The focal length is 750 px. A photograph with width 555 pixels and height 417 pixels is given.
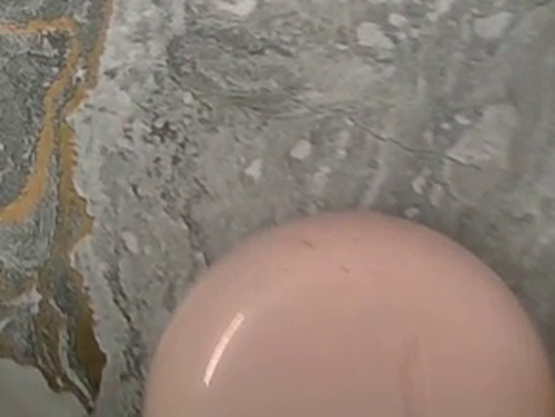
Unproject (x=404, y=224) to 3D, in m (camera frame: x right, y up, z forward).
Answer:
(0.016, -0.002, 0.094)

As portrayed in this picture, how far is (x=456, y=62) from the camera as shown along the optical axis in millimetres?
102

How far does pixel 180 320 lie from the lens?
0.089 m

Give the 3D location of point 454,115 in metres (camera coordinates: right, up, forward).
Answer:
(0.024, 0.013, 0.103)

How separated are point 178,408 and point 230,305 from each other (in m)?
0.013

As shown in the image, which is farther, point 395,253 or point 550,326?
point 550,326

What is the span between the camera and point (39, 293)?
10.0 centimetres

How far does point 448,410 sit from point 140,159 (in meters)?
0.049

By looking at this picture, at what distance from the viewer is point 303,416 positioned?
8.2 centimetres

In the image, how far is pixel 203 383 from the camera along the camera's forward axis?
8.3 centimetres

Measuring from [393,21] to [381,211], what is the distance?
2.6 centimetres

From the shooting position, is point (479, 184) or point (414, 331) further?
point (479, 184)

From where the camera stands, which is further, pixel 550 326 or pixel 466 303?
pixel 550 326

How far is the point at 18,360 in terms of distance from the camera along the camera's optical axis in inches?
3.97

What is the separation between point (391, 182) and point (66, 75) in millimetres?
46

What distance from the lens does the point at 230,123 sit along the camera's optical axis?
0.328ft

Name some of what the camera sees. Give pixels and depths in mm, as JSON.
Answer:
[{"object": "round pink charging case", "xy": [349, 404], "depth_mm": 83}]

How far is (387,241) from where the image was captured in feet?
0.289
